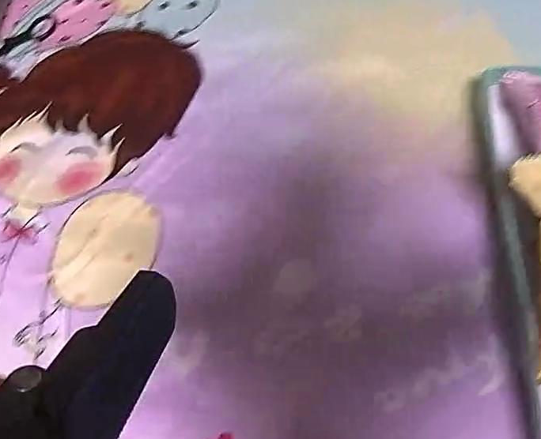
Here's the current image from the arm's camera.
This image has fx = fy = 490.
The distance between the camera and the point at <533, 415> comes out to 17.6 cm.
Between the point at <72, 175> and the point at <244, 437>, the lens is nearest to the point at <244, 437>.
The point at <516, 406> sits 18.2 cm from the camera.
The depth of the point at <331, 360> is 20.5 cm.
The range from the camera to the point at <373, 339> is 20.7 cm.
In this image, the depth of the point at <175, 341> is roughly 21.8 cm.
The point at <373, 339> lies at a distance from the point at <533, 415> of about 7.9 cm.
